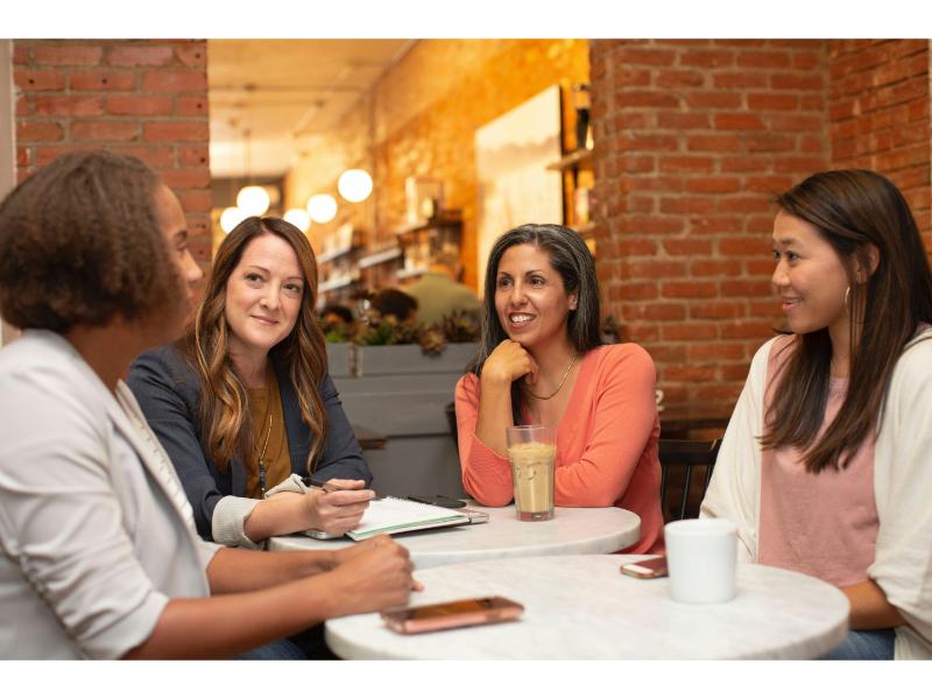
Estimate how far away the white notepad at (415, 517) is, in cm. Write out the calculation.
Opposite edges: (346, 534), (467, 515)
Actual span across the line of sight ~ 21.4 cm
Apparent span = sqrt((467 - 346)**2 + (534 - 515)**2) = 122 px
Focal length ~ 1060 px
Depth = focal length * actual span / apparent span = 1060 * 21.4 / 122 = 185.9 cm
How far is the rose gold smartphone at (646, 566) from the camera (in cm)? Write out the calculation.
Opposite edges: (620, 571), (667, 565)
Actual span across the line of sight ~ 6.6 cm
Apparent span = sqrt((667 - 620)**2 + (571 - 565)**2) = 47 px
Depth = focal length * actual span / apparent span = 1060 * 6.6 / 47 = 148.9 cm
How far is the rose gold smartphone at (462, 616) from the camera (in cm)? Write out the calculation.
Opposite edges: (384, 624), (523, 606)
Actual span across the line of sight ~ 16.4 cm
Apparent span = sqrt((523 - 384)**2 + (624 - 606)**2) = 140 px
Depth = focal length * actual span / apparent span = 1060 * 16.4 / 140 = 124.2 cm
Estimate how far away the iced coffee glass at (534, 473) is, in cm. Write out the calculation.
Opposite edges: (531, 425), (531, 521)
Actual span across the line of sight ~ 17.8 cm
Apparent span = 521 - 425 = 96 px
Depth = focal length * actual span / apparent span = 1060 * 17.8 / 96 = 196.5 cm
